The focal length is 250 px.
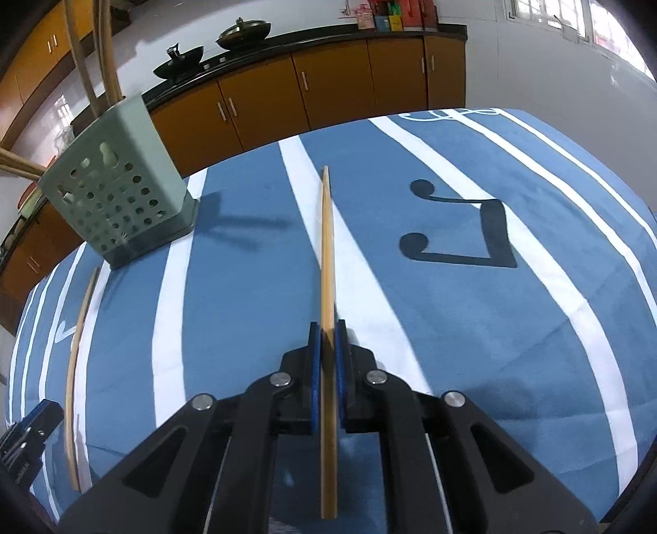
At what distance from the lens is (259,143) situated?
122.0 centimetres

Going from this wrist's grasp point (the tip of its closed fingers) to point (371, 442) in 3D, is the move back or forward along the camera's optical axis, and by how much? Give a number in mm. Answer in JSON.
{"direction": "back", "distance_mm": 34}

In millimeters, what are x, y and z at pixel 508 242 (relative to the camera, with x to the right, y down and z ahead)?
(131, -19, 148)

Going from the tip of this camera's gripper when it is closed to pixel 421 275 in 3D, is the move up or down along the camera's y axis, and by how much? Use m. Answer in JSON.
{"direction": "up", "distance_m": 0.032}

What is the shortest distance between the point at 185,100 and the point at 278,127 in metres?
0.53

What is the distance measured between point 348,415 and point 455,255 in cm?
12.6

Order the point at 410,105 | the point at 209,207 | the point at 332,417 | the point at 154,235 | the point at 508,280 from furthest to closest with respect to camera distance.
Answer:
the point at 410,105 → the point at 209,207 → the point at 154,235 → the point at 508,280 → the point at 332,417

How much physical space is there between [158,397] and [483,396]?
0.19 meters

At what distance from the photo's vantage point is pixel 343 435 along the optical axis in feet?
0.33

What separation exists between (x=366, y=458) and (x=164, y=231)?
0.25m

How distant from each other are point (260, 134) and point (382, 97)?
740 millimetres

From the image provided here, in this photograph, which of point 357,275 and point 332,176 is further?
point 332,176

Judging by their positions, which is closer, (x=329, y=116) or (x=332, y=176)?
(x=332, y=176)

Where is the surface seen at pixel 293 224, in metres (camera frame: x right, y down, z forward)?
(-0.026, -0.034, 0.196)

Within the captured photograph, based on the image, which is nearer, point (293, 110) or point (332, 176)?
point (332, 176)

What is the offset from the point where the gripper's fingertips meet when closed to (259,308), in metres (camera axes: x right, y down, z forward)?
(-0.043, -0.011, 0.023)

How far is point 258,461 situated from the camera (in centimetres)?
4.5

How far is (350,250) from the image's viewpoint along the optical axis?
6.61 inches

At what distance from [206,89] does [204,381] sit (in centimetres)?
131.4

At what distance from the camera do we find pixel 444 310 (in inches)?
5.08

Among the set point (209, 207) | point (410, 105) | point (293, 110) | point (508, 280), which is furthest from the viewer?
point (410, 105)

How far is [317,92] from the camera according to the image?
1.10 metres

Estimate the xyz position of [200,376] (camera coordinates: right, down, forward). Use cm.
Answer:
(-7.6, 6.6, 12.8)

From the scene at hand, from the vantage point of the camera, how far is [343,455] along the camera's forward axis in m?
0.09

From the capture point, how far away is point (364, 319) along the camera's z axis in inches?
5.33

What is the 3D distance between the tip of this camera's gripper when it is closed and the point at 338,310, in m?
0.02

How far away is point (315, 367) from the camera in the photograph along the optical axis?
0.09m
